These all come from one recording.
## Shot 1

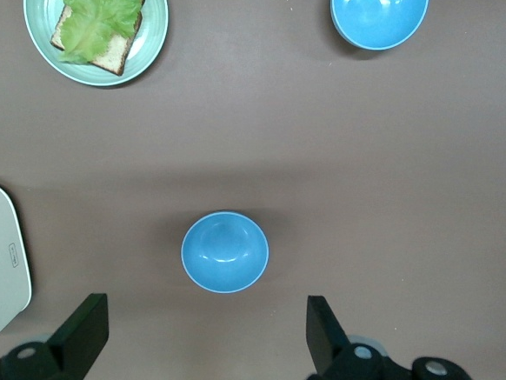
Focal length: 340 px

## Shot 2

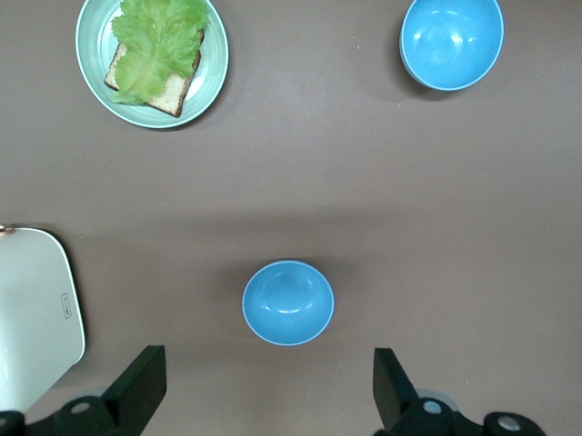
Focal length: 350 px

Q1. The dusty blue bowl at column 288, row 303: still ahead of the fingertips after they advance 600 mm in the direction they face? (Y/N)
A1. N

